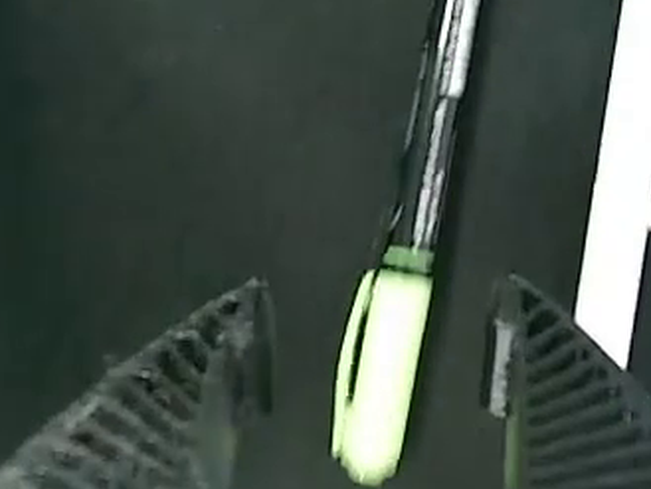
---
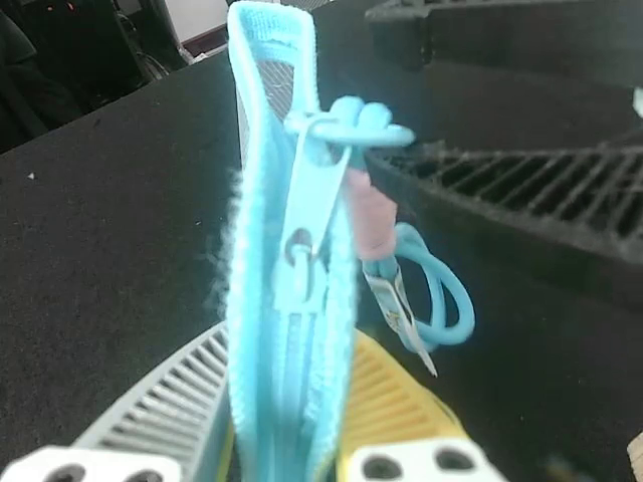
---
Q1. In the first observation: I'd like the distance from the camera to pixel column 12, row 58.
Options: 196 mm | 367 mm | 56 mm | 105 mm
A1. 196 mm

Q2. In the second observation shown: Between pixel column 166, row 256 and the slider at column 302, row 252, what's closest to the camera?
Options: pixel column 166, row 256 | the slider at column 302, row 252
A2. the slider at column 302, row 252

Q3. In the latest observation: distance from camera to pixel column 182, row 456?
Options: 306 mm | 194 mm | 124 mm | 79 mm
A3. 79 mm

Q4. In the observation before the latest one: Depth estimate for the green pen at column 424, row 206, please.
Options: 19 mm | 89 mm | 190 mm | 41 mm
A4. 190 mm

